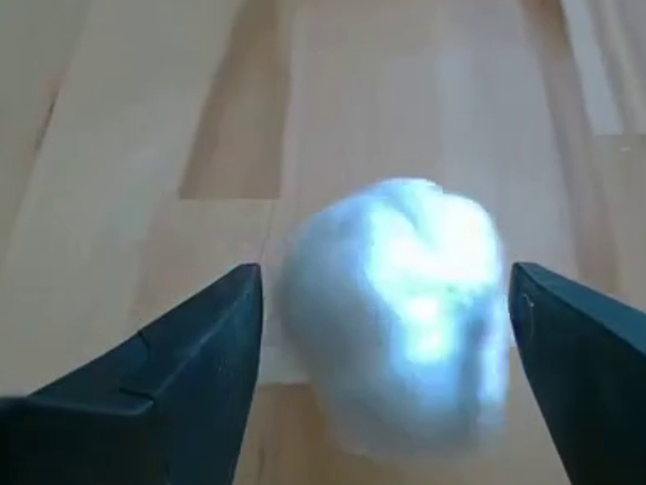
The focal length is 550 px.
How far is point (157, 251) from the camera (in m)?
0.156
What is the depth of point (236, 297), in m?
0.085
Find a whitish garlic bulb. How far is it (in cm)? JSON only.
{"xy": [397, 309], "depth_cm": 9.7}
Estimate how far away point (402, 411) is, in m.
0.096
